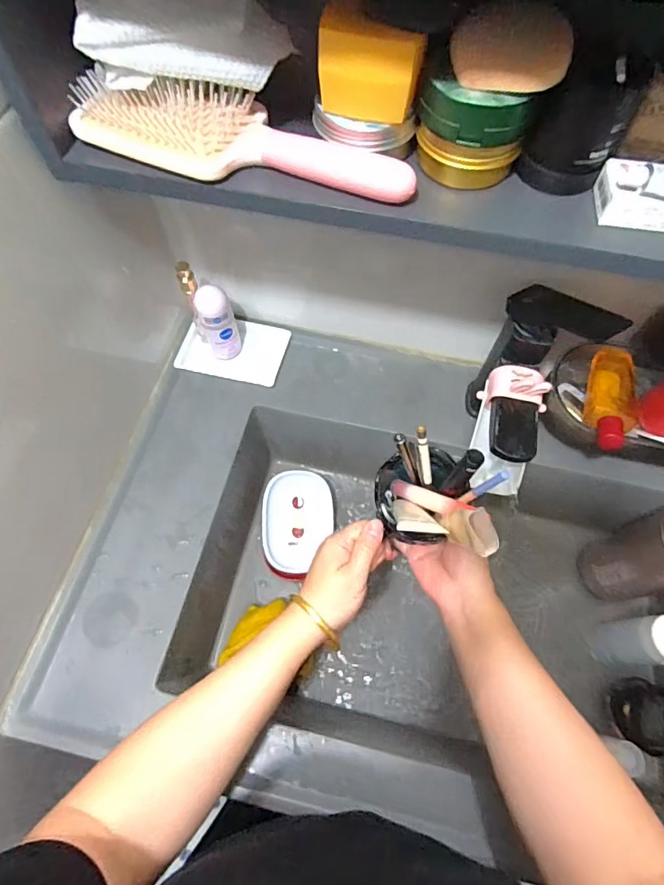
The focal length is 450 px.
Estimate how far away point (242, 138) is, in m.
0.281
